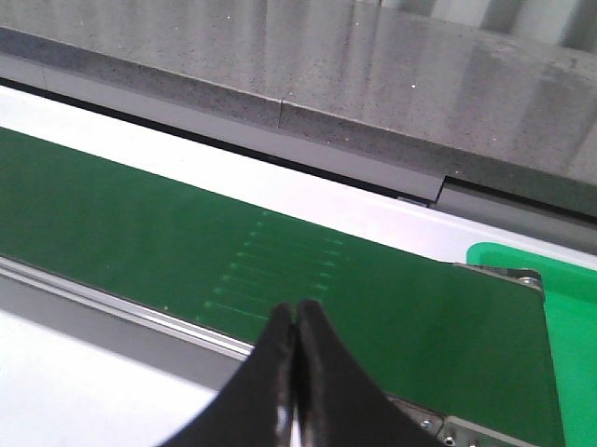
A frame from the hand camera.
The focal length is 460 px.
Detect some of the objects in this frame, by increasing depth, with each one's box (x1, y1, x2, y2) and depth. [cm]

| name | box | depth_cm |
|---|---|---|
| dark green flat panel | [0, 130, 562, 446] | 34.4 |
| bright green plastic tray | [467, 243, 597, 447] | 49.5 |
| gray stone slab | [434, 183, 597, 253] | 57.9 |
| gray stone slab | [44, 67, 443, 201] | 61.5 |
| gray stone slab | [0, 0, 597, 217] | 65.1 |
| gray stone slab | [0, 53, 46, 89] | 67.5 |

